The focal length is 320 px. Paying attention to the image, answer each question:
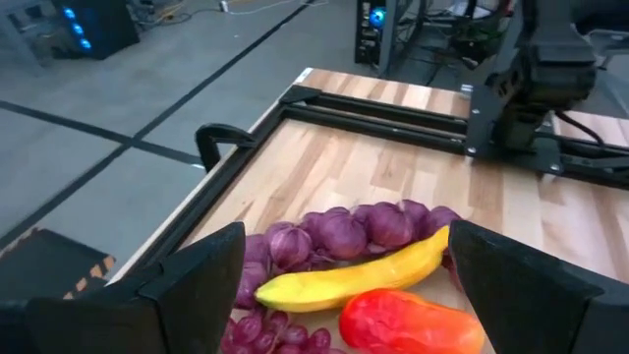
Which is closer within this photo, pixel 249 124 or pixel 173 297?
pixel 173 297

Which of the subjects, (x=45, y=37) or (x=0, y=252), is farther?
(x=45, y=37)

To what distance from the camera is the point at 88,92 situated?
8.023 ft

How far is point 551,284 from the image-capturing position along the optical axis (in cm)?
6.5

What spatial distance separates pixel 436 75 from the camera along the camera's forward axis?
2106 mm

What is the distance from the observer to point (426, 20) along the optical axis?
2.493m

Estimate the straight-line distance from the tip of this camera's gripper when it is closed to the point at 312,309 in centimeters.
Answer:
20.9

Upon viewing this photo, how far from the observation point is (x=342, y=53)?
9.150 ft

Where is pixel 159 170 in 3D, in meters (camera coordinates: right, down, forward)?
(-0.878, -0.055, 1.763)

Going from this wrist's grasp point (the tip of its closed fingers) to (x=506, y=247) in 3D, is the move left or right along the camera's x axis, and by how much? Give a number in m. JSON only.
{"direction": "right", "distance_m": 0.039}

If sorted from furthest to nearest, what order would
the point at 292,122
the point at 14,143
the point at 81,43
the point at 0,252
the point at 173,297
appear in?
the point at 81,43 > the point at 14,143 > the point at 0,252 > the point at 292,122 > the point at 173,297

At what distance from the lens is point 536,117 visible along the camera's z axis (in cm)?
41.6

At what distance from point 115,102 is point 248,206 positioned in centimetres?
242.9

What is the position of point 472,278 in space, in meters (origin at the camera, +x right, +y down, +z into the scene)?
(0.045, 0.029, 0.093)

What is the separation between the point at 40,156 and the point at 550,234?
2475mm

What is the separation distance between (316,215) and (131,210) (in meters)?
1.530

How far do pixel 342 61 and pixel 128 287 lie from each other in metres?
2.817

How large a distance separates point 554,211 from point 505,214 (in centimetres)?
6.5

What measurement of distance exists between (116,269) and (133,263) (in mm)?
1183

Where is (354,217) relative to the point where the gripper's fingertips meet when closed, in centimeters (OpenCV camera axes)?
(2.7, 1.8, 21.0)

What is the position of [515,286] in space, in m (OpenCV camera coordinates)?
(0.047, 0.025, 0.075)

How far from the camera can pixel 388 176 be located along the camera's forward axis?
461mm

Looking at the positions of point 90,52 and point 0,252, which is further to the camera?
point 90,52

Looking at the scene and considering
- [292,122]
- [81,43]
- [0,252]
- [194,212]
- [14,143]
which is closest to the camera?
[194,212]

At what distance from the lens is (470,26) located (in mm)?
2165

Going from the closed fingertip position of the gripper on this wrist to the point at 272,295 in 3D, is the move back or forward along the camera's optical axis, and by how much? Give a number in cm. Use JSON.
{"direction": "forward", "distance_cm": 17.2}

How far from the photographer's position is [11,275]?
51.27 inches
